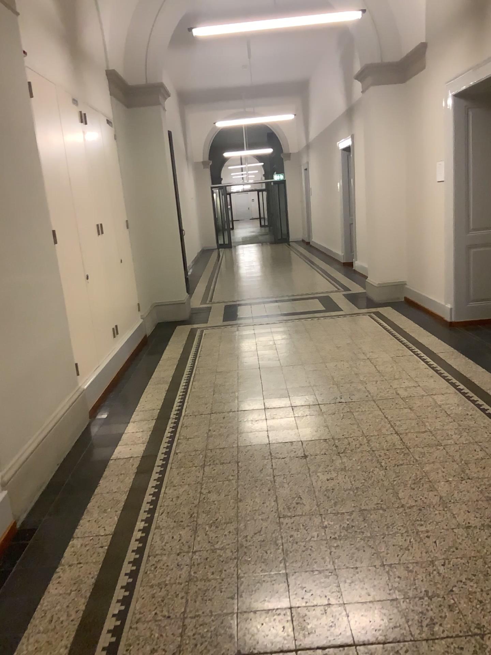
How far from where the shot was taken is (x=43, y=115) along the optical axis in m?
3.91

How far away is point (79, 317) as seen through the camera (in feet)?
13.9

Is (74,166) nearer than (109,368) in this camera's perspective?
Yes

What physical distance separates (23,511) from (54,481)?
1.51 feet

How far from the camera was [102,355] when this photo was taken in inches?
194

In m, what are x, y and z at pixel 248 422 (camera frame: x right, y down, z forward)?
(0.03, 0.71, 3.76)

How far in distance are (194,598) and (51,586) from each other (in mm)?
629

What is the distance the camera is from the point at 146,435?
369 cm

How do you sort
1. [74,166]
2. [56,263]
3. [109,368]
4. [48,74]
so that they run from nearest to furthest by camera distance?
1. [56,263]
2. [48,74]
3. [74,166]
4. [109,368]

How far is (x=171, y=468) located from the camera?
3.19m

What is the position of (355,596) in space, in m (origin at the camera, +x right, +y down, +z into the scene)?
(0.42, 1.05, 2.06)

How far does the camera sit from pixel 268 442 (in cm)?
342

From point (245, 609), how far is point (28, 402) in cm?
173

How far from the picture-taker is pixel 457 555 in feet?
7.31

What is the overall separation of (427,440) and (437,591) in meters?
1.28

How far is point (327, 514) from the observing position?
2.60m

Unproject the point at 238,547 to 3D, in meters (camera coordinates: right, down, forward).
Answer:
(-0.03, 1.01, 2.40)

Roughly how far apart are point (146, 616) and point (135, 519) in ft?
2.22

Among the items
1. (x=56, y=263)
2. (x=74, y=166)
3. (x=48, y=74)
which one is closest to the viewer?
(x=56, y=263)

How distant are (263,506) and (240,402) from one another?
1.49 meters

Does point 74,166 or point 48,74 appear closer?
point 48,74

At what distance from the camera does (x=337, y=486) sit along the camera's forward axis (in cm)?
284

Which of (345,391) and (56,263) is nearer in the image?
(56,263)
